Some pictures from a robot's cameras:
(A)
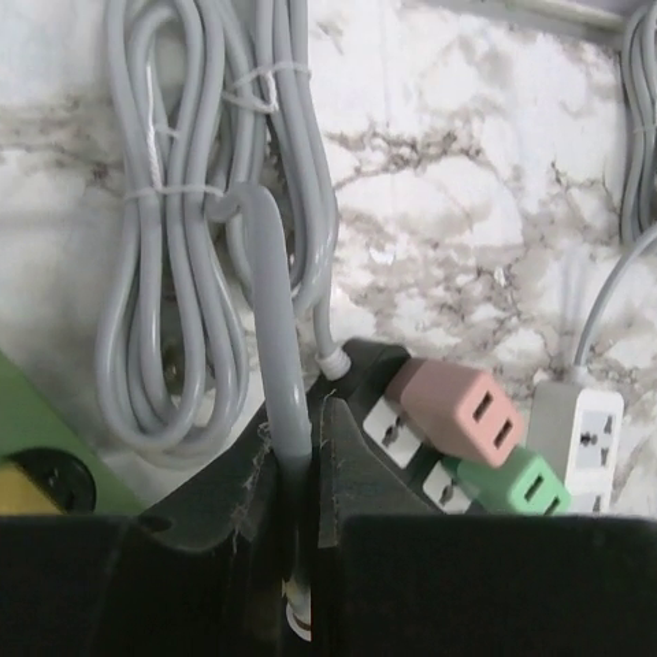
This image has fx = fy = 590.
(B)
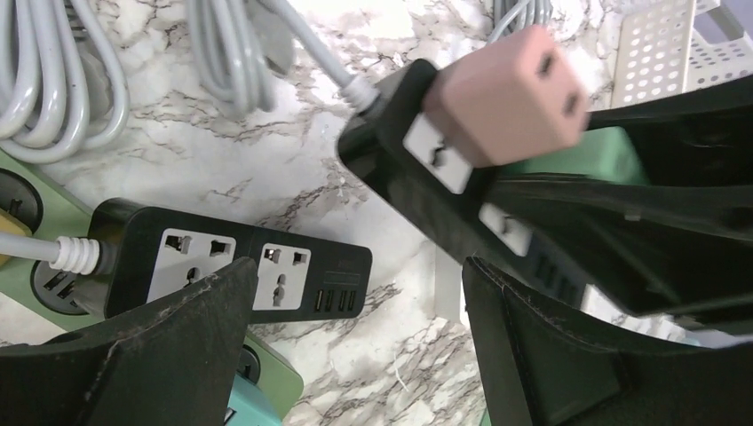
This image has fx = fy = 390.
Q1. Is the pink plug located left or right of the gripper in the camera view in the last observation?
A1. Right

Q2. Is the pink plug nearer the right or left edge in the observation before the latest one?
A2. Right

